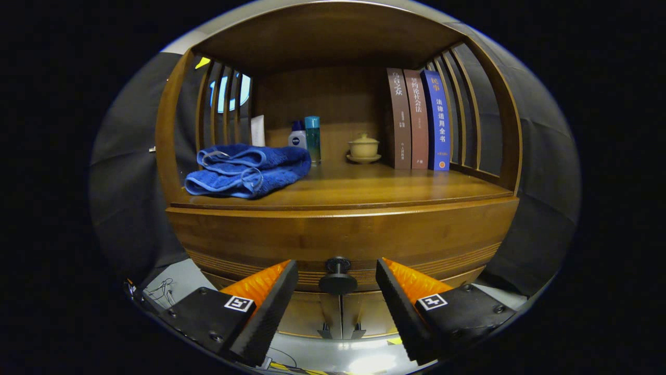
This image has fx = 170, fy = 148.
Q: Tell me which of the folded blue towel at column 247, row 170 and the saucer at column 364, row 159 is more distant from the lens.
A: The saucer
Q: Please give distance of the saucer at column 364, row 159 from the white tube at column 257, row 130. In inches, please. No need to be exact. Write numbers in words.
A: Twelve inches
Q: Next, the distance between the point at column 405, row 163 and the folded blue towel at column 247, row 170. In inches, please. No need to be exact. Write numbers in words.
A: Eleven inches
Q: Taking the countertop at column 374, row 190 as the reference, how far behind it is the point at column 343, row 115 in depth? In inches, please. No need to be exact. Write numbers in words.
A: Ten inches
